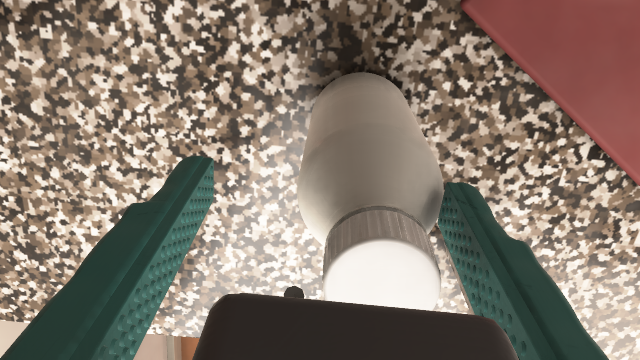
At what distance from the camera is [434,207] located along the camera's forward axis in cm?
16.6

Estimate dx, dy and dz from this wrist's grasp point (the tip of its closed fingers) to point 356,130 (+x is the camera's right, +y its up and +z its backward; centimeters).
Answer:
(1.0, 2.1, 0.1)

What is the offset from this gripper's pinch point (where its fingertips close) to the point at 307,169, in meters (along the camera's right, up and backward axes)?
(-0.007, 0.008, -0.003)

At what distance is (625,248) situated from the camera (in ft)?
1.00

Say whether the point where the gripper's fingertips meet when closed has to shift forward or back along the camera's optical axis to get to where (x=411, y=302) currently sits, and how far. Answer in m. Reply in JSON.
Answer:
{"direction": "back", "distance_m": 0.041}

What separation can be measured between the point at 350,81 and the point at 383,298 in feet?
0.46

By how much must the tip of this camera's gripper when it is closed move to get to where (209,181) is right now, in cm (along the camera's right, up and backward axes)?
(-4.0, 0.3, 1.1)

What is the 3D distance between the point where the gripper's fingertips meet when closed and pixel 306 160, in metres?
0.01

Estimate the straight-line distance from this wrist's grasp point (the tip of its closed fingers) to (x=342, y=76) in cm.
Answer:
10.8

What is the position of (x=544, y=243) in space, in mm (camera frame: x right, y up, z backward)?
(145, -41, -305)

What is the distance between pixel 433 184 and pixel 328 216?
0.04 m

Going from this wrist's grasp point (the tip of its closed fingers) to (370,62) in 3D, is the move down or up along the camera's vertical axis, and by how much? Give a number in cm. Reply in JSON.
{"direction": "up", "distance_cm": 6.8}

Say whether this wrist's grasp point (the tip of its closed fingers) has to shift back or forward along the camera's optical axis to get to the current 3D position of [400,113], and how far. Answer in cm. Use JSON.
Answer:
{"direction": "forward", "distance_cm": 2.5}

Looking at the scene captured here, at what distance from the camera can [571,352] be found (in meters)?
0.09

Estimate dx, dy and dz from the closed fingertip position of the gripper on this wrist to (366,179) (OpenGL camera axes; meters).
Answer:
(0.012, 0.004, 0.016)

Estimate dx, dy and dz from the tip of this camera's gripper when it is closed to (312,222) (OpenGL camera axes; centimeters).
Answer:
(-0.6, -1.1, -0.1)

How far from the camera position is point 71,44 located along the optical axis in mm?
259

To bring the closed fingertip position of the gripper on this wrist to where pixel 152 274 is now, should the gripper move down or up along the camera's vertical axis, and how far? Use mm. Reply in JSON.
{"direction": "down", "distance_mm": 17}

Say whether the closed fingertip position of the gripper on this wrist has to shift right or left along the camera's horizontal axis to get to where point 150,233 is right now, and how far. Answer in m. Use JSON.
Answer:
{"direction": "left", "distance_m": 0.044}

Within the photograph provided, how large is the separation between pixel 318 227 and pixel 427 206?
0.04 m
